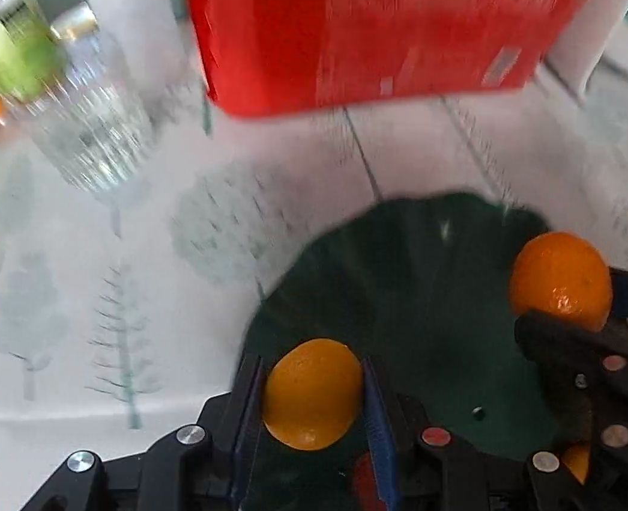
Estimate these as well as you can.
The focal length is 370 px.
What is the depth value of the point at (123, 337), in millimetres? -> 184 mm.
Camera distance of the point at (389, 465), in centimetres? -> 7.2 cm.
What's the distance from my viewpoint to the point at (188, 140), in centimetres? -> 24.1 cm.
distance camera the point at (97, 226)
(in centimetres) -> 21.2 cm.
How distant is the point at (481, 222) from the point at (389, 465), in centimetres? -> 15.9 cm.
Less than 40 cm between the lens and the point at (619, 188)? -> Yes.
